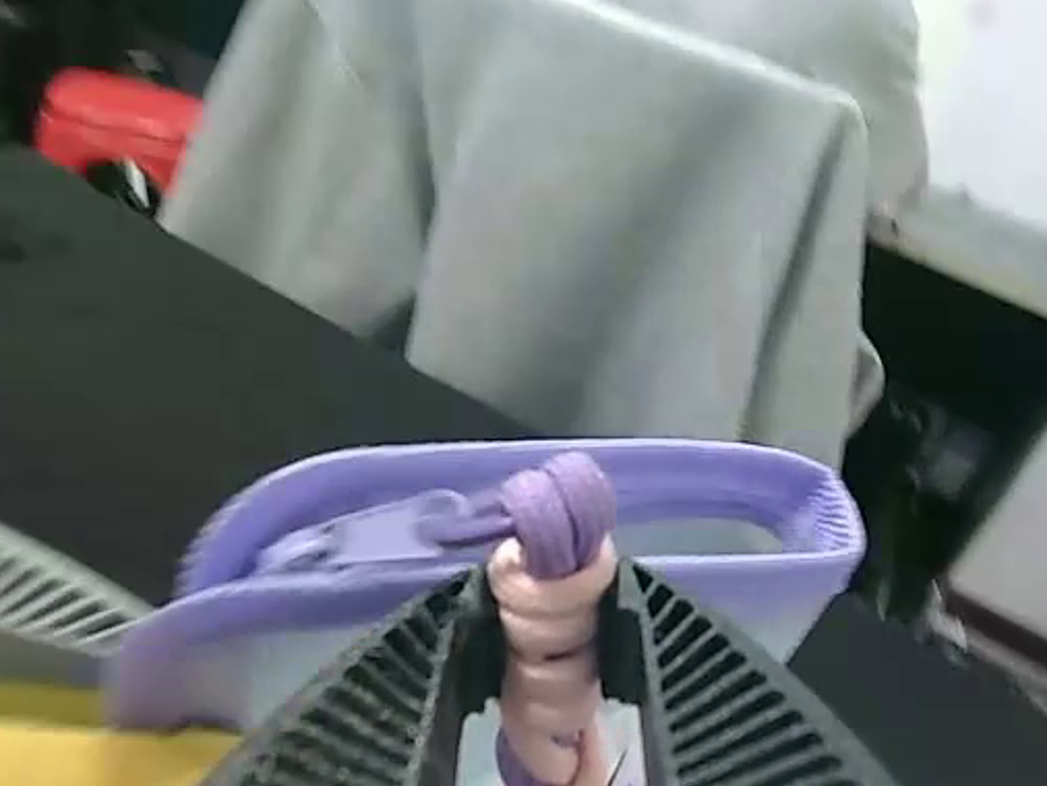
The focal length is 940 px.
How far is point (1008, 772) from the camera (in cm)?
42.0
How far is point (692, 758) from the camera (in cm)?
8.9
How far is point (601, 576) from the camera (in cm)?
12.8
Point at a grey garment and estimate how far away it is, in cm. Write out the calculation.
Position in the image: (613, 203)
Endpoints: (216, 78), (858, 324)
Size in the image = sqrt((858 - 216)^2 + (324 - 78)^2) = 688 px
Real size ≈ 50.3 cm
Distance from the camera = focal length * real size / size in the image = 940 * 50.3 / 688 = 68.7 cm
